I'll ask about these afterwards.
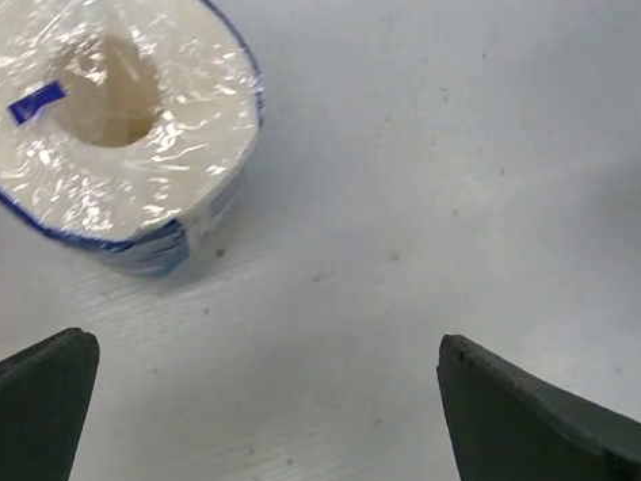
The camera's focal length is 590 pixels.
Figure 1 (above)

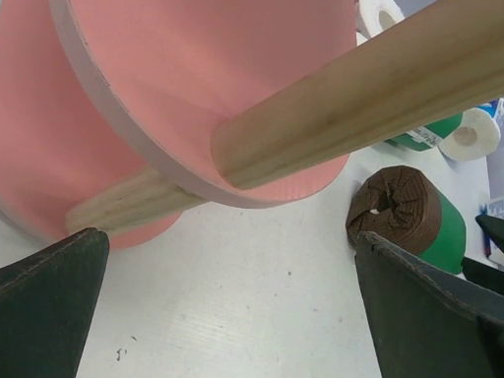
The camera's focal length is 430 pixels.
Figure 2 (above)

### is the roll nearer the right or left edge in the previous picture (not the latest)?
Left.

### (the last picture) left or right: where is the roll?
Right.

